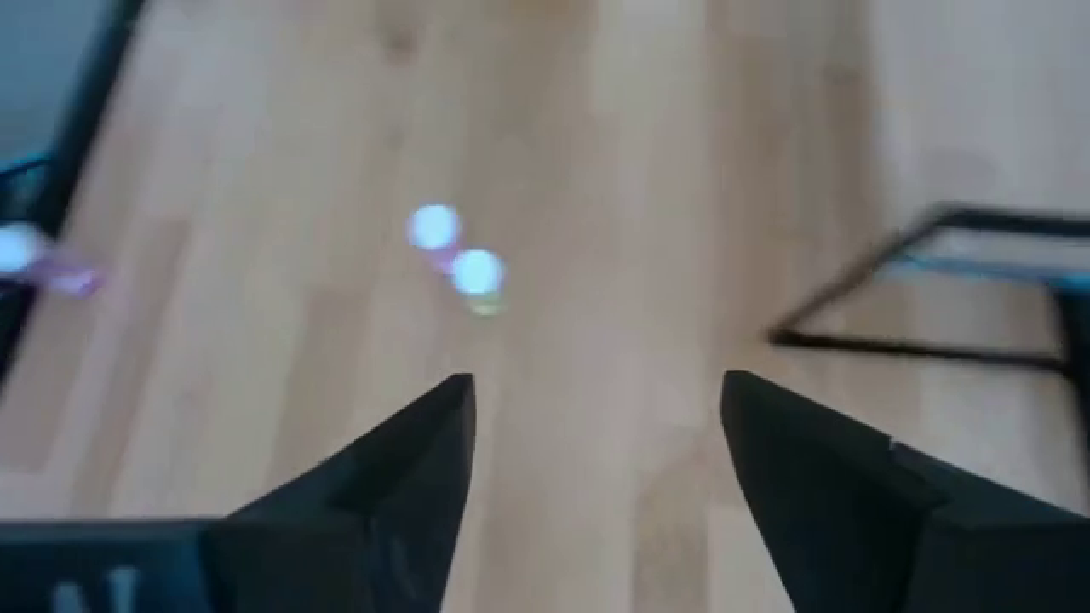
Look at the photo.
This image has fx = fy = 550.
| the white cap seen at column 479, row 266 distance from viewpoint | 33 centimeters |
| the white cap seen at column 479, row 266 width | 3 centimeters |
